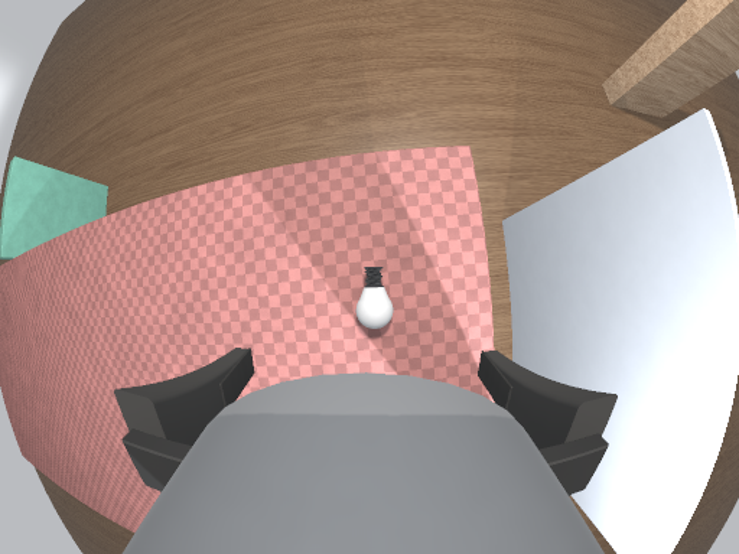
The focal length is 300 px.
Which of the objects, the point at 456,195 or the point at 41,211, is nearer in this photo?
the point at 456,195

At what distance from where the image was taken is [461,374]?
0.402m

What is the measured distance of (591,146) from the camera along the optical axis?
3.660 feet

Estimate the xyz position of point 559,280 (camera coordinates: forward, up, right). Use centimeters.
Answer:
(74.6, -1.0, 54.3)

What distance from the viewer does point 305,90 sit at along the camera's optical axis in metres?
1.218

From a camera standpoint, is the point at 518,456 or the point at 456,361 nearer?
the point at 518,456

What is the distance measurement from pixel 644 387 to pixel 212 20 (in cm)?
261.7

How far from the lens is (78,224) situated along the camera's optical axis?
3.571ft

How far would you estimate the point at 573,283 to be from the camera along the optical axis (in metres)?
0.670

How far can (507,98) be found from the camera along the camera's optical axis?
3.772ft

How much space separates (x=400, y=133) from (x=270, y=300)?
40.86 inches

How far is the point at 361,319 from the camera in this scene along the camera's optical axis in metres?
0.373

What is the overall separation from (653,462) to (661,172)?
53.7 centimetres

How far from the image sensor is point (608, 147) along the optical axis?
110.7cm

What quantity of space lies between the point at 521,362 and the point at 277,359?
0.985 m

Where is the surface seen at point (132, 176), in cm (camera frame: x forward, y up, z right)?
(129.1, 57.7, -136.7)

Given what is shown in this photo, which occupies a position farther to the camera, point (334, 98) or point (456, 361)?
point (334, 98)

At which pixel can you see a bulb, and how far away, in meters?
(374, 302), 0.367 meters
